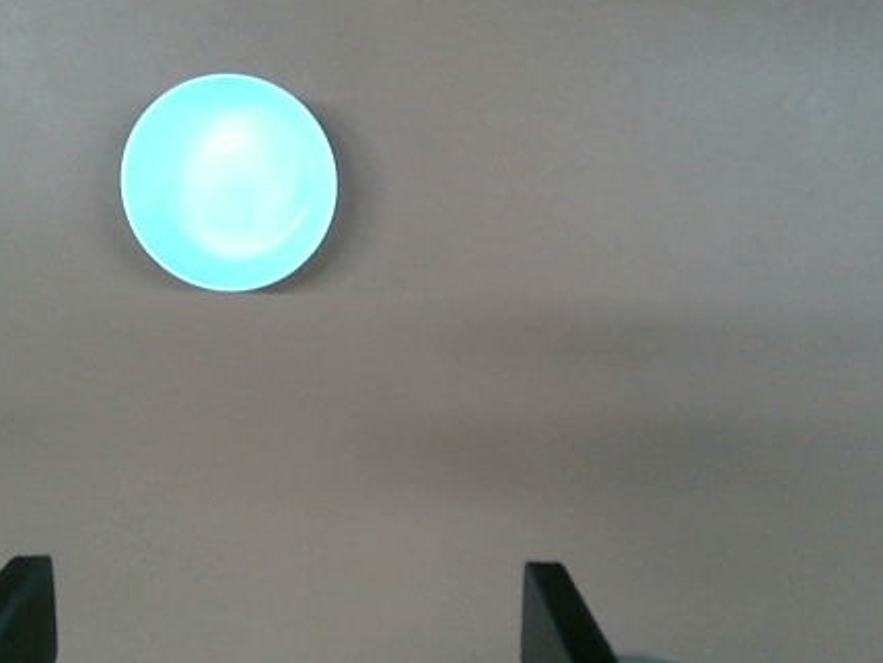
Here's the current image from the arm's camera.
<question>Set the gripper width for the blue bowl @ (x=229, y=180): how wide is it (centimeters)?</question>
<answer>12.2 centimeters</answer>
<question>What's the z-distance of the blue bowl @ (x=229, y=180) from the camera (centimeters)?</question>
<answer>47.3 centimeters</answer>
